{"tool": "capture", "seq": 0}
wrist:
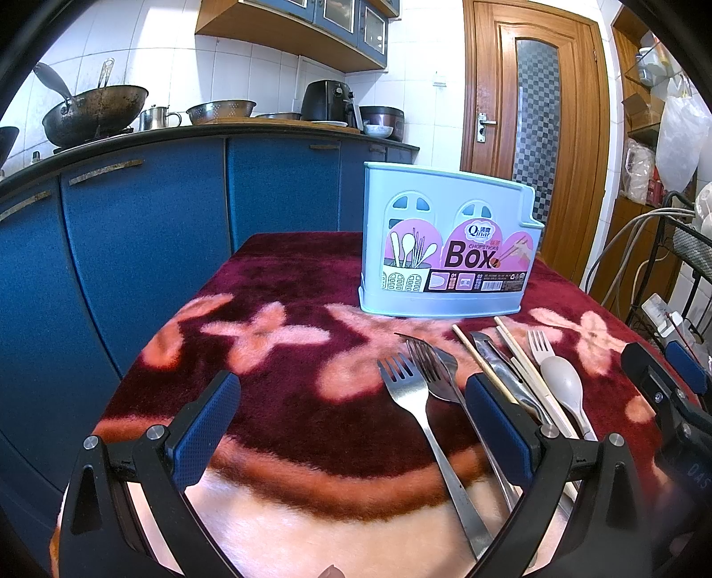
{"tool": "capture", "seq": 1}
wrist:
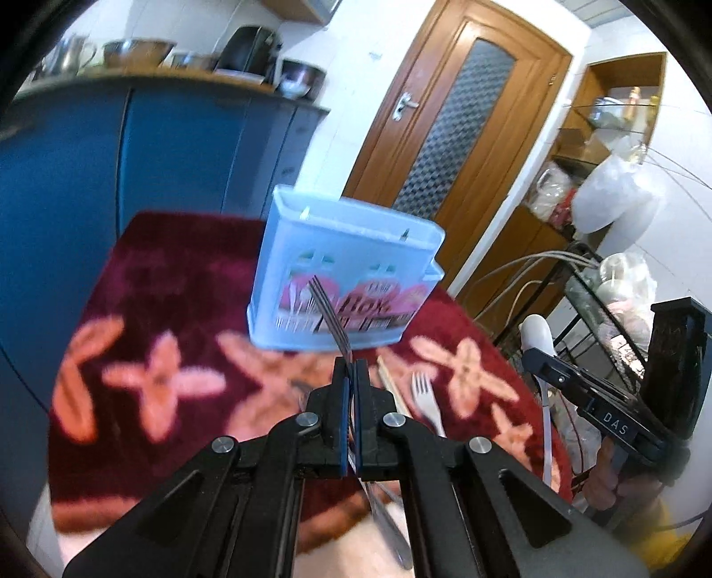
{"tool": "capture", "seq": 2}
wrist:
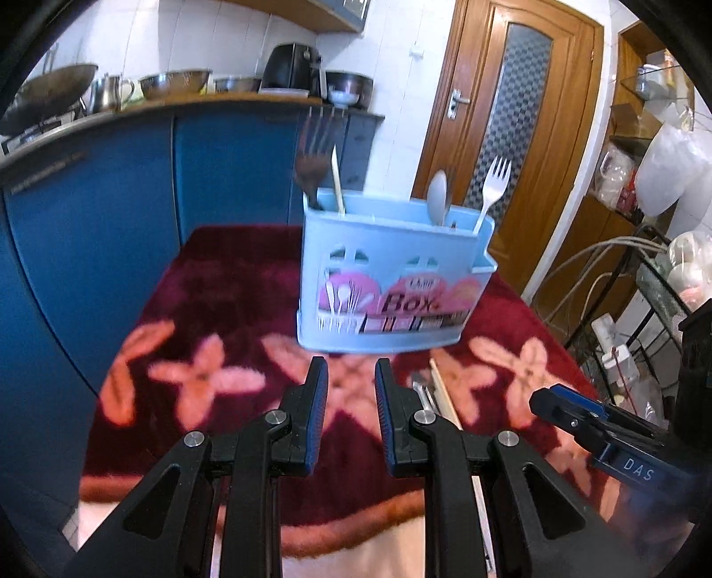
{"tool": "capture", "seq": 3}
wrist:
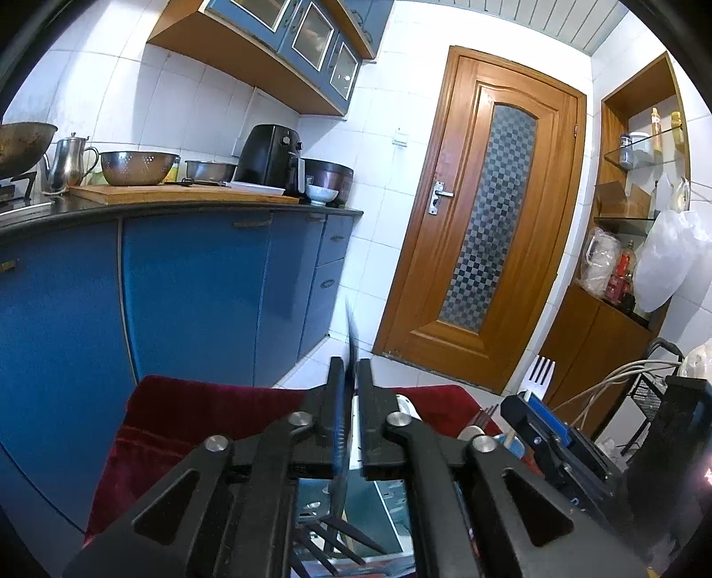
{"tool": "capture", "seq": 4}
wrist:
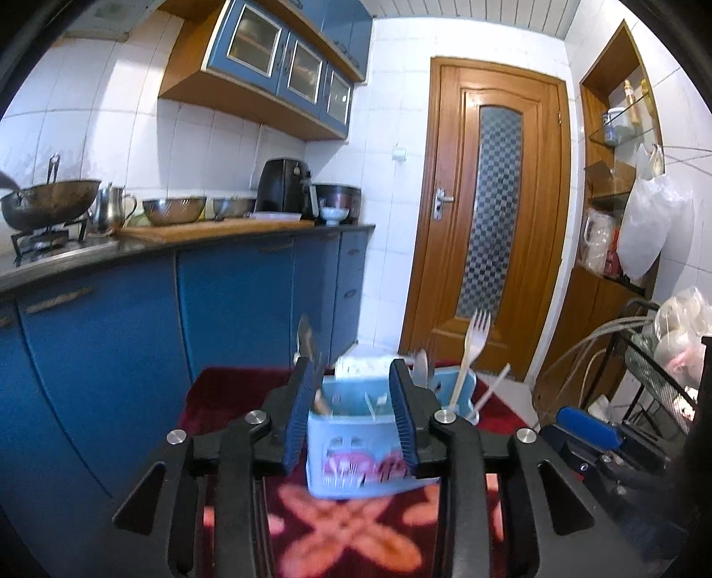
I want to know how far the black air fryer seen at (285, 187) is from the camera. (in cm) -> 110.4 centimetres
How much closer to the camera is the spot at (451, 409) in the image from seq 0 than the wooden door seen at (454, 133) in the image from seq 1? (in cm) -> 110.2 centimetres
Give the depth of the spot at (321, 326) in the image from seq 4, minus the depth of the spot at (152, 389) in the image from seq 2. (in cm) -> 111.4 centimetres
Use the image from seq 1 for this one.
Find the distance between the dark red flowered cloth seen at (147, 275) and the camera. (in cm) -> 25.0 centimetres
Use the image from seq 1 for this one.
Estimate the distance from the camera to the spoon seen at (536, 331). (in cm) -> 18.8 centimetres
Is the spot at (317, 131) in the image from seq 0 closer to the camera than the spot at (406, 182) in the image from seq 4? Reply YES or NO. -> YES
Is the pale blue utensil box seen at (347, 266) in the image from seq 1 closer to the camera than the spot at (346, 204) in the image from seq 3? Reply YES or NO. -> YES
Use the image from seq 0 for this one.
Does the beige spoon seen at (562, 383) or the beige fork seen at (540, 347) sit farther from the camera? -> the beige fork
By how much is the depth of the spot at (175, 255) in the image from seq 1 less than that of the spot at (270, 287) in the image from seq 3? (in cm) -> 57.8 centimetres
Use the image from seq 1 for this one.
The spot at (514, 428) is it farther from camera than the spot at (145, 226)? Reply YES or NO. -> NO
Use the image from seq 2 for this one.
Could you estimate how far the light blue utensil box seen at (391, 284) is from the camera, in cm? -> 22.4 centimetres
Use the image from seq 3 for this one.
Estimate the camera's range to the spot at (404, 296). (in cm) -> 150.2 centimetres
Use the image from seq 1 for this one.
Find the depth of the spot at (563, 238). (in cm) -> 88.0 centimetres
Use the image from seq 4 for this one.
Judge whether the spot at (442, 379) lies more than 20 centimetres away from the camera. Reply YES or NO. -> YES
